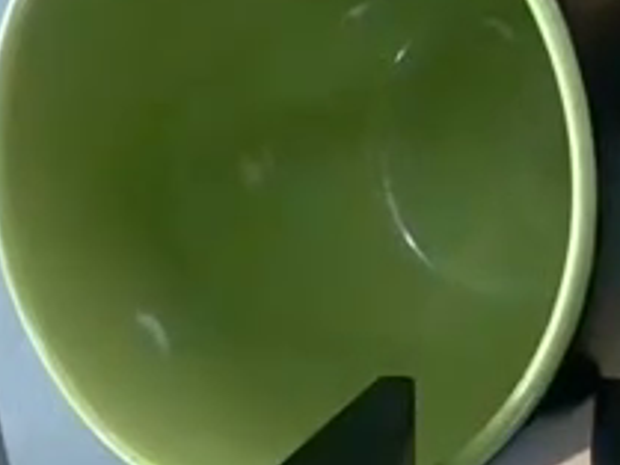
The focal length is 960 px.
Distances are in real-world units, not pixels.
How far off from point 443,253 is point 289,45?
4.3 cm

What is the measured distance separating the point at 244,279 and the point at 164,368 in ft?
0.07

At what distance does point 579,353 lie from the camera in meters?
0.10

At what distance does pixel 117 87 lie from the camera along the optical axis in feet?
0.47

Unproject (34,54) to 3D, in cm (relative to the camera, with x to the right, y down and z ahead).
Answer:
(-3.6, -2.3, 13.2)

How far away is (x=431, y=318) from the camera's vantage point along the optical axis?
158 millimetres

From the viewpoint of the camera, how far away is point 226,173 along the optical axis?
0.16 metres

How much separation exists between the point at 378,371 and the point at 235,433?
2.6 centimetres

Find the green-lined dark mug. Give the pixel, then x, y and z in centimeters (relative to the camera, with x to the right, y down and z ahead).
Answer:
[363, 134], at (1.0, -1.6, 16.3)

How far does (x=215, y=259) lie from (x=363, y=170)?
2.9 centimetres

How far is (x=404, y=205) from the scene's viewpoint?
16.4 cm

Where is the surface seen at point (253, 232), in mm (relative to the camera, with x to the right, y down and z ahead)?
(-9, 0, 160)

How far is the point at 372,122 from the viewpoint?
0.534 feet

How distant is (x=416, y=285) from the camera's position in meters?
0.16

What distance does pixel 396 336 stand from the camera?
157 millimetres
